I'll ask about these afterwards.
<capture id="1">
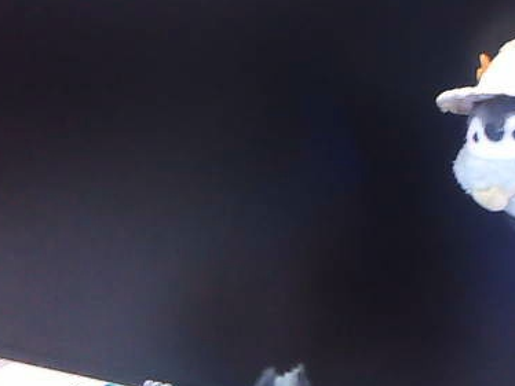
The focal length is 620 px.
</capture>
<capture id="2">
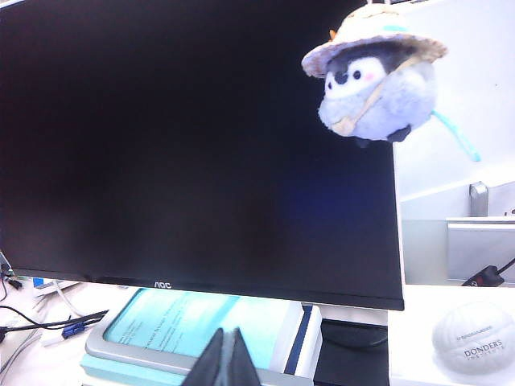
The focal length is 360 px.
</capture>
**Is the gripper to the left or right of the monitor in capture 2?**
right

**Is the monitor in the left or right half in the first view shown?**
left

